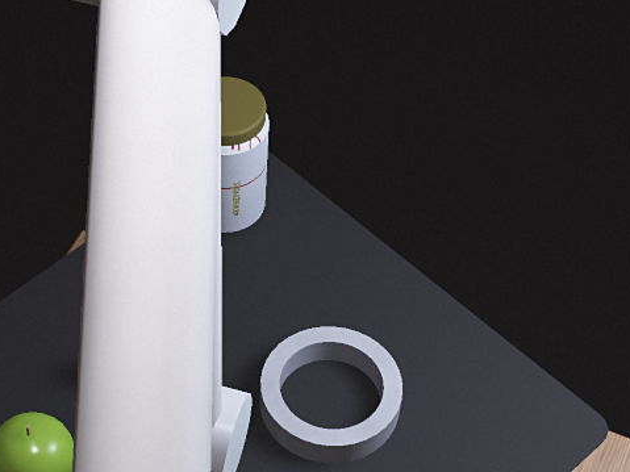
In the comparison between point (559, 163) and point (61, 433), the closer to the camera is point (61, 433).
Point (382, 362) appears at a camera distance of 1.23 meters.
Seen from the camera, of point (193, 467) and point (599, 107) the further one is point (599, 107).
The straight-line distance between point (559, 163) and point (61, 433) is 1.34 meters.
